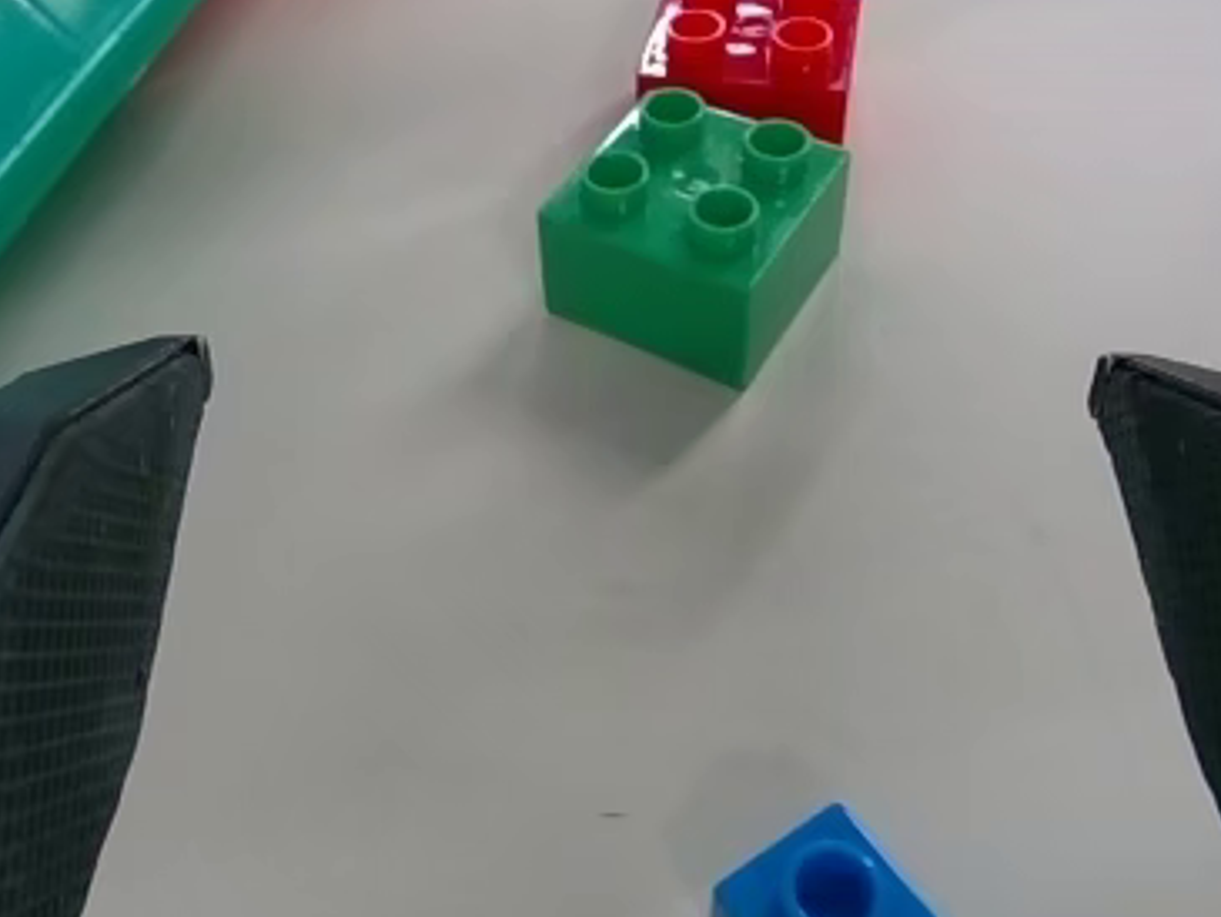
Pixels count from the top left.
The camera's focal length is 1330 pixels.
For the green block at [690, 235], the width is 3.6 centimetres.
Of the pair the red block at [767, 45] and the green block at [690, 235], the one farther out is the red block.
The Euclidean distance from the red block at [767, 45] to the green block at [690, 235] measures 4.7 centimetres.
